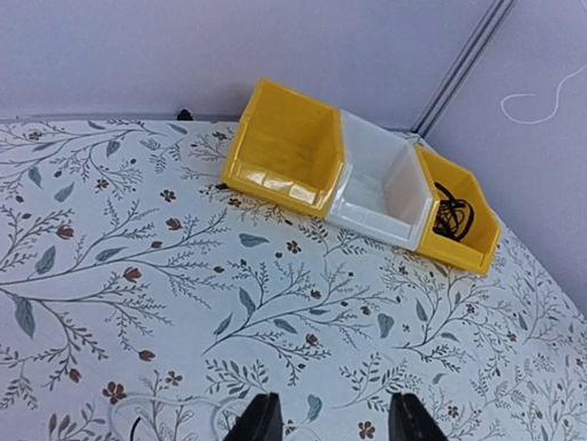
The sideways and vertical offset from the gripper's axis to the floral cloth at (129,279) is 17 centimeters left and 9 centimeters down.
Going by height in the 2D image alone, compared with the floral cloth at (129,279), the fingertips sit lower.
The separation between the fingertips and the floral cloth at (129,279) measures 26 centimeters.
